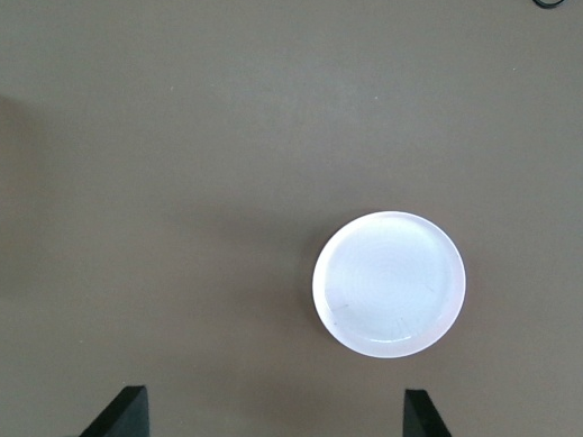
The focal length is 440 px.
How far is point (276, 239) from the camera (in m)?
0.539
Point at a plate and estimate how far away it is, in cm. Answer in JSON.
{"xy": [390, 278], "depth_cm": 54.0}
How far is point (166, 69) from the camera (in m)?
0.507
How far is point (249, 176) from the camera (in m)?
0.526
